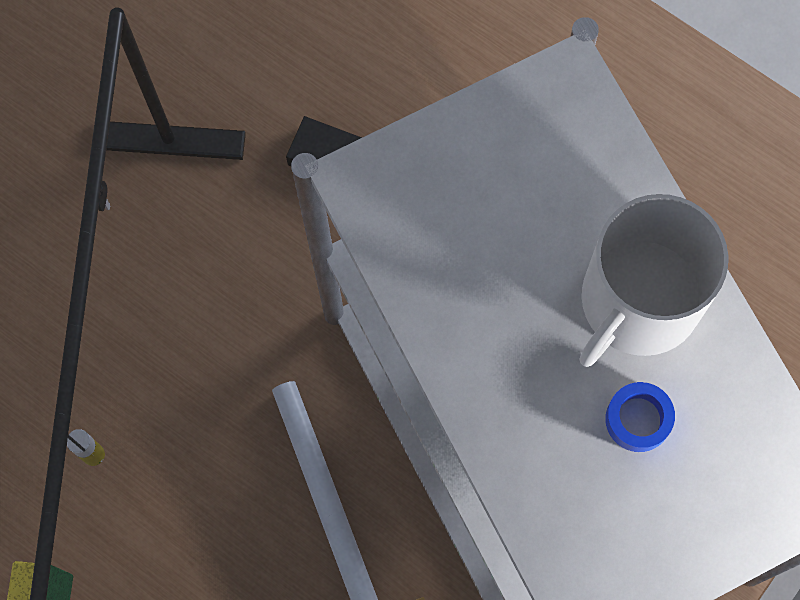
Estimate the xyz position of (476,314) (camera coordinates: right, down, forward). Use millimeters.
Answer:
(57, 11, 1210)

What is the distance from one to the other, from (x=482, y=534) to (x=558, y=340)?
9.93 inches

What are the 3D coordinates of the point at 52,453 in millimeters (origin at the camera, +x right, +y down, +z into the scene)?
(-282, 125, 1319)

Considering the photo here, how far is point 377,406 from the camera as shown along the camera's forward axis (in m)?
1.653

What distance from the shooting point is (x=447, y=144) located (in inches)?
49.05

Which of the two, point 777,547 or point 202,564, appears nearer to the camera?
point 777,547

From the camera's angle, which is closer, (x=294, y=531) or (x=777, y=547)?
(x=777, y=547)

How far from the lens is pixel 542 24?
5.779ft

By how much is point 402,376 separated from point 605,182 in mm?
287

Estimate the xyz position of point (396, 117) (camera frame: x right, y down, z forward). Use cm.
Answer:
(-0.4, -19.5, 173.5)

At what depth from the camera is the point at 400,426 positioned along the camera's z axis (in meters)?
1.631

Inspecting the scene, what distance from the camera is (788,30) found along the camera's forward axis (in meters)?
2.584

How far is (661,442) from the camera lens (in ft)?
3.835

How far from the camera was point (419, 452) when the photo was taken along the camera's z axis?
162.4 cm

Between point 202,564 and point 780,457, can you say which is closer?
point 780,457

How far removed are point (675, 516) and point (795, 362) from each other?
1.772 ft

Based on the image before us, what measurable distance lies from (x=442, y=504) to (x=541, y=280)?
0.454m

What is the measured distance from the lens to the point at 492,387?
3.922 feet

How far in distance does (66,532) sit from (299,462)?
0.243 m

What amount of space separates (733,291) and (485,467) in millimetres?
229

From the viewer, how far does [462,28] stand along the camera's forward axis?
69.34 inches
